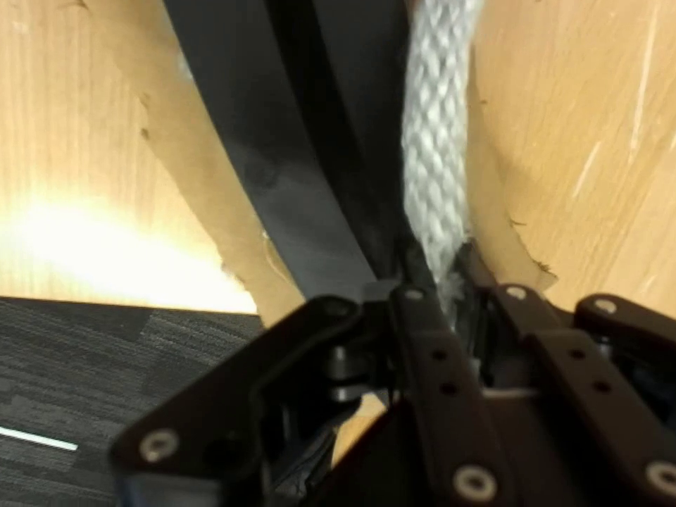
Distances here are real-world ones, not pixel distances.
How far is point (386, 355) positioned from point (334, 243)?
0.07 m

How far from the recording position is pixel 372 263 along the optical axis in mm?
179

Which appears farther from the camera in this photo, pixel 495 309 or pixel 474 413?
pixel 495 309

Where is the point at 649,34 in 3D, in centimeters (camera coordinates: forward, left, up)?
(24.5, -14.9, 10.5)

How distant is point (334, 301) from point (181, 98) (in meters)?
0.09

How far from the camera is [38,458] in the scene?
4.433ft

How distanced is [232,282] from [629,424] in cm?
20.7

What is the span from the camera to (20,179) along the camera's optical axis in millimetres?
221

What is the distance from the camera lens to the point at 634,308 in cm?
11.9

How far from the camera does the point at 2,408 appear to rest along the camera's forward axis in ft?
4.15

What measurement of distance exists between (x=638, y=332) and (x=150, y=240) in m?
0.20

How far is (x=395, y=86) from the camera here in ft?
0.51

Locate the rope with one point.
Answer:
(439, 127)

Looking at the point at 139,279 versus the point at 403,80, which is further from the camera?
the point at 139,279

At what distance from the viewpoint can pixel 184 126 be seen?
0.557 feet

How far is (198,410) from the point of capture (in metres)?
0.09

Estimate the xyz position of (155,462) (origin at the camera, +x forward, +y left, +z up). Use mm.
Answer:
(78, 27, -31)
